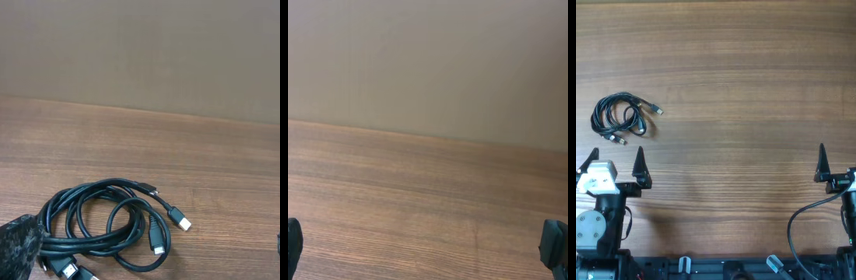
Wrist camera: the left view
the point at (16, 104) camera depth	0.583 m
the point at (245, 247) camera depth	0.291 m
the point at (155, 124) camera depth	0.556 m
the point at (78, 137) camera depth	0.482 m
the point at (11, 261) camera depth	0.083 m
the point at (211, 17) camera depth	0.516 m
